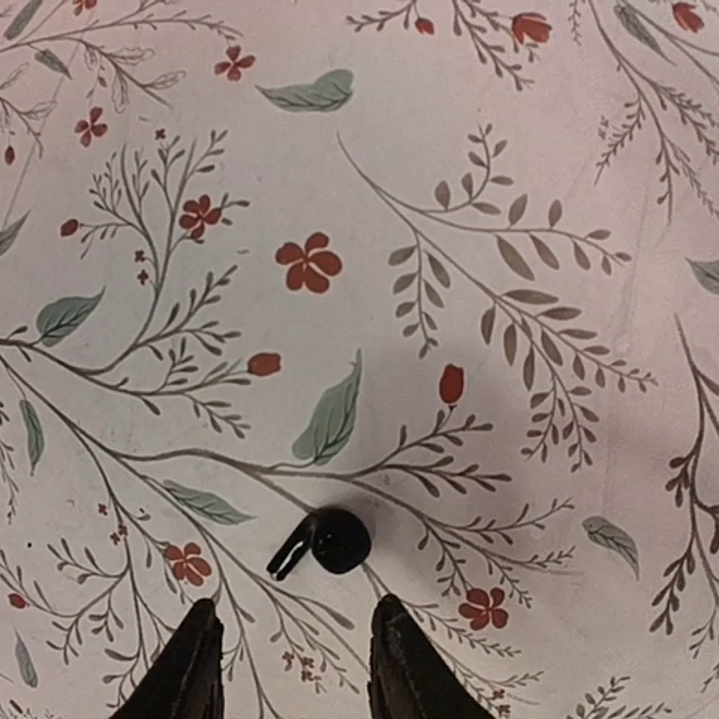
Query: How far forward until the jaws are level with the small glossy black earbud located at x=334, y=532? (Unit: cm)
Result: 3.5 cm
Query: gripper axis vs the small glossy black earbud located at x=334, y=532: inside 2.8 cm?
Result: yep
